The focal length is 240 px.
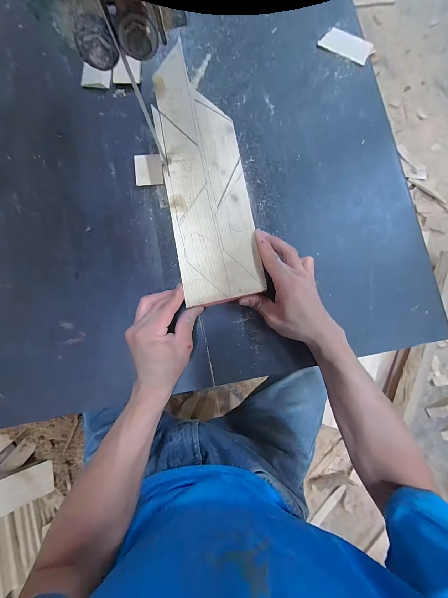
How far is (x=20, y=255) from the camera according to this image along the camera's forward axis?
1.207ft

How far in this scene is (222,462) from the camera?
1.338ft

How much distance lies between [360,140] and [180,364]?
0.429m

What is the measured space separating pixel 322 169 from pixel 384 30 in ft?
4.951

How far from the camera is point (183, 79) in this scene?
13.60 inches

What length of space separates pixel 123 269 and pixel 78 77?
33.2 centimetres

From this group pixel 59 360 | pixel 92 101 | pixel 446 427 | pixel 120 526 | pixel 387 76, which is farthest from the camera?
pixel 387 76

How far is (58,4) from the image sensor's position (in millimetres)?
183

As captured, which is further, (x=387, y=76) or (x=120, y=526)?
(x=387, y=76)

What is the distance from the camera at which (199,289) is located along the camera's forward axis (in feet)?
1.048

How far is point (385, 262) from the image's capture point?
1.148 feet

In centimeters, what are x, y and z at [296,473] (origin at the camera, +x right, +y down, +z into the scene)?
(13.1, 31.3, 43.1)

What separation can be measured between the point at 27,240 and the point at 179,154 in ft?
0.879

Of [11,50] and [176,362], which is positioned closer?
[176,362]

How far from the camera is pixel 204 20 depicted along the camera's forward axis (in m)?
0.401

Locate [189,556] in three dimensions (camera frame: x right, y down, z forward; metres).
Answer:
(-0.032, 0.240, 0.224)

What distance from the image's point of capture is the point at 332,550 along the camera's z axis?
0.800 ft

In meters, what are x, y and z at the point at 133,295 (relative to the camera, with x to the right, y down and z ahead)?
(-0.137, -0.005, 0.360)

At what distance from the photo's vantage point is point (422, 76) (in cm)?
116.0

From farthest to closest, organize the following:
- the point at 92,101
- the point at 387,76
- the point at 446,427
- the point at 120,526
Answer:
the point at 387,76 > the point at 446,427 > the point at 92,101 > the point at 120,526

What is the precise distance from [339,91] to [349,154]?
0.347 ft

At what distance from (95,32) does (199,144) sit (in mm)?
171

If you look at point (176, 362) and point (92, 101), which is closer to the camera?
point (176, 362)
